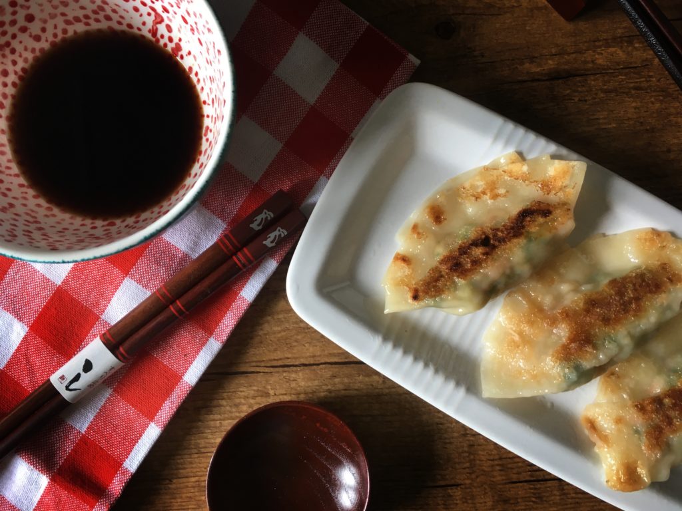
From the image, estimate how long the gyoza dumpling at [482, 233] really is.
approximately 9.8 cm
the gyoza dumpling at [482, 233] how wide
approximately 5.0 cm
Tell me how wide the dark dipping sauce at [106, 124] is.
approximately 7.2 cm
